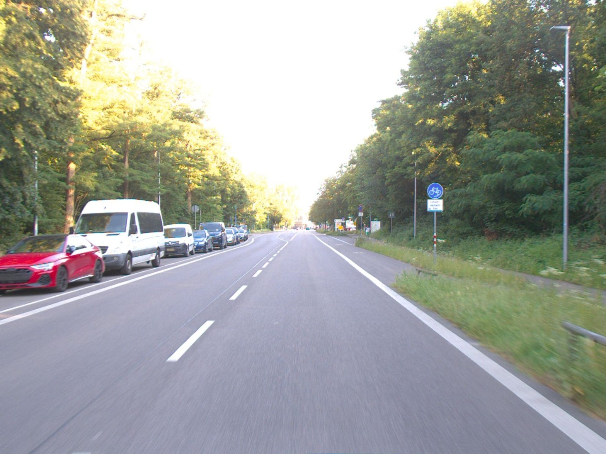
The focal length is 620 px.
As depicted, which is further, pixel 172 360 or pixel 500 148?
pixel 500 148

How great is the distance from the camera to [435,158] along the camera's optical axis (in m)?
43.8

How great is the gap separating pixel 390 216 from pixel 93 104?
4124cm

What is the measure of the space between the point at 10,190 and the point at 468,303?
21.1 m

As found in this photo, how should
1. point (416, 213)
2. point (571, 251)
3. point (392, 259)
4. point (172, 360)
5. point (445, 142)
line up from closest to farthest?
point (172, 360), point (571, 251), point (392, 259), point (445, 142), point (416, 213)

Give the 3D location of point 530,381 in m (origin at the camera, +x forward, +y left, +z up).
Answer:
(6.12, -2.25, -1.46)

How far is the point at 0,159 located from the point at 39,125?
2.39 m

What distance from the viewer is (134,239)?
22153 millimetres

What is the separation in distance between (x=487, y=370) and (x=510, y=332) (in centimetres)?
153

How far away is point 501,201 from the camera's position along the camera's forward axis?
3369cm

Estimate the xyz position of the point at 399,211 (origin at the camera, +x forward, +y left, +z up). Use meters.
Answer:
(63.30, -9.86, 1.49)

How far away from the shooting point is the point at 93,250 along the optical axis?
18265 millimetres

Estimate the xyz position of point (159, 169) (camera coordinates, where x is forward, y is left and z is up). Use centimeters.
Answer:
(5349, 1221, 469)

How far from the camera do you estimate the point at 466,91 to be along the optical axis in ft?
132

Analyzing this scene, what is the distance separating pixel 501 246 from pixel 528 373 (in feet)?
83.1

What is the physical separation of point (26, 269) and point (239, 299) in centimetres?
621

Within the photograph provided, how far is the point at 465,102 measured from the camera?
41.2m

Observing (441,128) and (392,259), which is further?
(441,128)

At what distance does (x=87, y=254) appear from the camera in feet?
57.8

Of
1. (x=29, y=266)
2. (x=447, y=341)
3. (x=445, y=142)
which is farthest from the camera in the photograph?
(x=445, y=142)

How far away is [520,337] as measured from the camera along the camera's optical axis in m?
7.45

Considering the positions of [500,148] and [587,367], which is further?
[500,148]

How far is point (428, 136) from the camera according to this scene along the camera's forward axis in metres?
39.8
